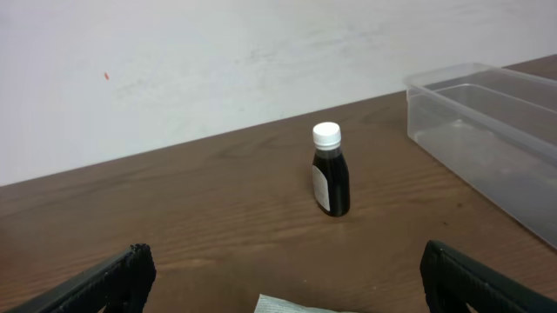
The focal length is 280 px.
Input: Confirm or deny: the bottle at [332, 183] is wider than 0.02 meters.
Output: yep
